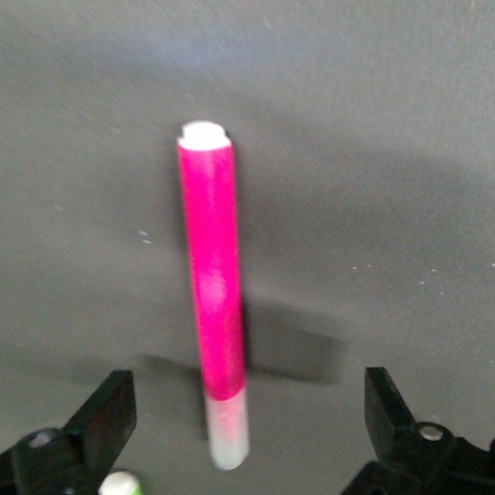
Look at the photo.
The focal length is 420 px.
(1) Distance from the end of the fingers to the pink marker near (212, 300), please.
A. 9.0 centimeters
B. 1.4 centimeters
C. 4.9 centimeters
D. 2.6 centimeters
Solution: C
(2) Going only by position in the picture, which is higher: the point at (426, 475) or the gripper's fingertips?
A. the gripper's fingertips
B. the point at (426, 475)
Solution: A
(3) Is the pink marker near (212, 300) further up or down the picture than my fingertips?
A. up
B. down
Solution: A
